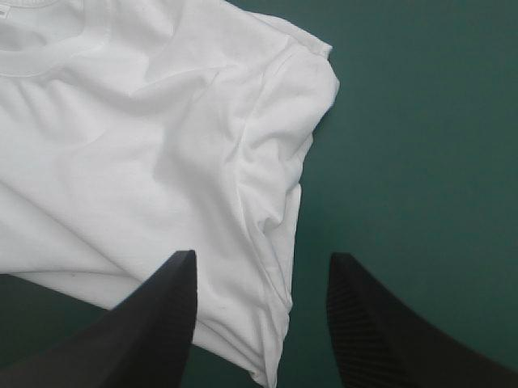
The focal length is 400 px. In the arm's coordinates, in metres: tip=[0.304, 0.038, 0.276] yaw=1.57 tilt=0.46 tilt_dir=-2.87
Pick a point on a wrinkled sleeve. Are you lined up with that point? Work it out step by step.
Wrinkled sleeve: pixel (268, 161)
Where the gripper would land: (290, 235)
Offset right in the image ~ -0.017 m
Offset up in the image ~ 0.057 m
Image right, in the arm's axes = (cos(yaw), sin(yaw)) = (cos(1.57), sin(1.57)) = (0.001, 1.000)
Image up, in the arm's axes = (-sin(yaw), cos(yaw)) = (-1.000, 0.001)
Move = offset right * image right + offset up * image up = -0.017 * (0.001, 1.000) + 0.057 * (-1.000, 0.001) = (-0.057, -0.017) m
Target = tip + move = (0.304, 0.038) + (-0.057, -0.017) = (0.247, 0.021) m
Length of the move = sqrt((-0.057)**2 + (-0.017)**2) = 0.059 m
Lined up (within 0.02 m)? 0.059 >= 0.02, so no
